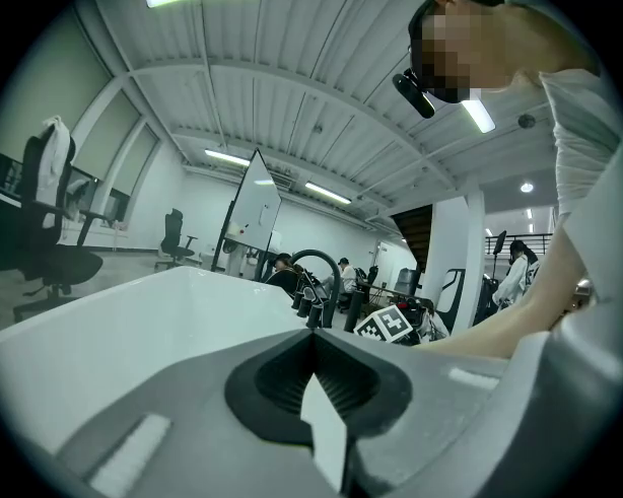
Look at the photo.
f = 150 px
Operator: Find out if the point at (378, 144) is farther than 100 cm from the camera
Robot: Yes.
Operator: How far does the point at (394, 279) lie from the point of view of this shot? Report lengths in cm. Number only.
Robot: 453.5
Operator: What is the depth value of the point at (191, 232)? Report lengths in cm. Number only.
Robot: 335.3
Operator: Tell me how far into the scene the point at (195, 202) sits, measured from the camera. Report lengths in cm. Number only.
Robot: 337.4
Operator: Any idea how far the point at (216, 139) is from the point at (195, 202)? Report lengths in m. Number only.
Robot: 1.801
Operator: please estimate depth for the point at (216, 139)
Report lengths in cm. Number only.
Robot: 240.3
